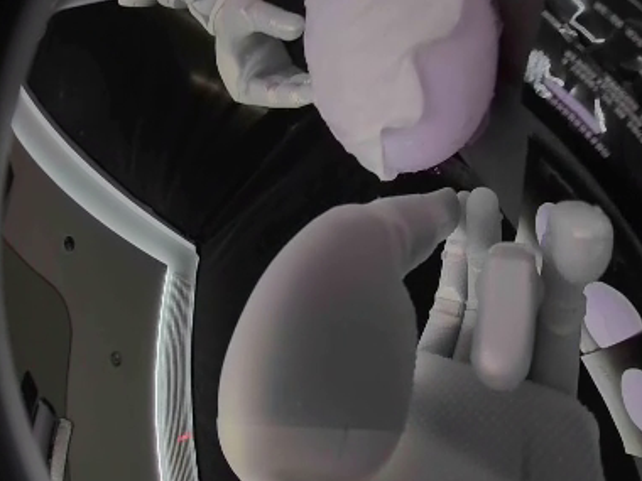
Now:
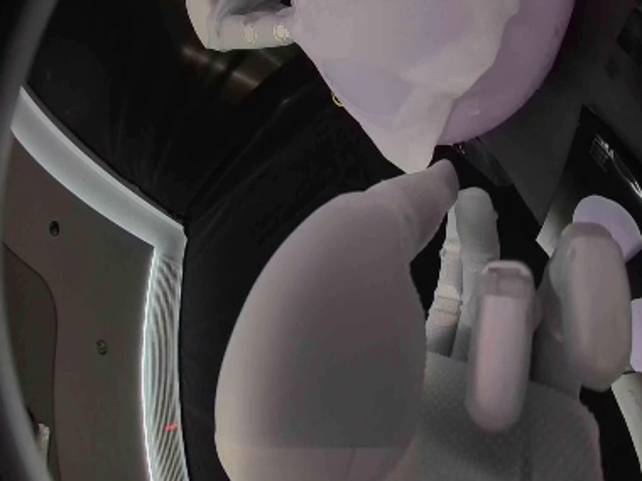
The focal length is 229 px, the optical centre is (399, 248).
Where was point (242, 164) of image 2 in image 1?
[251, 188]
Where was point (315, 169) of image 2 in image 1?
[321, 193]
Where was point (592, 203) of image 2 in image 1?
[545, 210]
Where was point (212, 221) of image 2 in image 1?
[222, 242]
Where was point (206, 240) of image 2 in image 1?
[217, 260]
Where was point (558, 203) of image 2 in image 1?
[524, 212]
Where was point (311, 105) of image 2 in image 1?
[316, 132]
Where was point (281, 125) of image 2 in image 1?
[288, 151]
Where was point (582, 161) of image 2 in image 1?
[534, 177]
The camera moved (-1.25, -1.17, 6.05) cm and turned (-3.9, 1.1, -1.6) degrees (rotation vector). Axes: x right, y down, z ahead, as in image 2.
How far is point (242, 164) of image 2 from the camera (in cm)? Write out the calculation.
Same point in image 1: (251, 188)
Lens distortion: too large to triangulate
Estimated depth ≈ 96.0 cm
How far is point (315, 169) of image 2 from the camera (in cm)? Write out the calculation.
Same point in image 1: (321, 193)
Lens distortion: too large to triangulate
Estimated depth ≈ 77.3 cm
